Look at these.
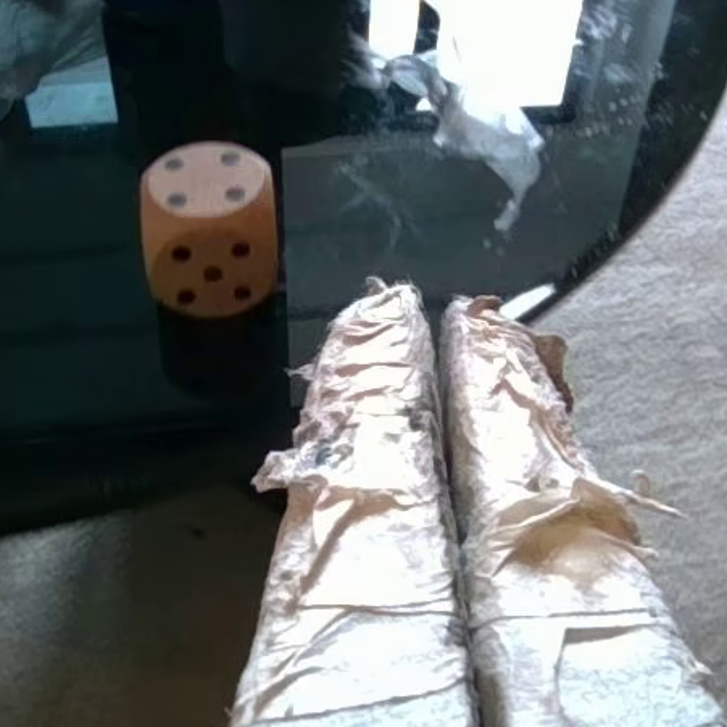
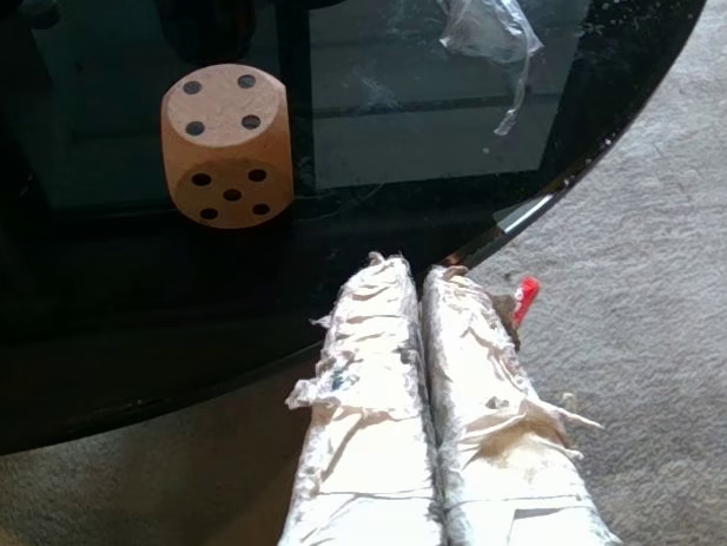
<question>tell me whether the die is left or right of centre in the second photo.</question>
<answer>left</answer>
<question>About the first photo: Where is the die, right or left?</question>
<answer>left</answer>
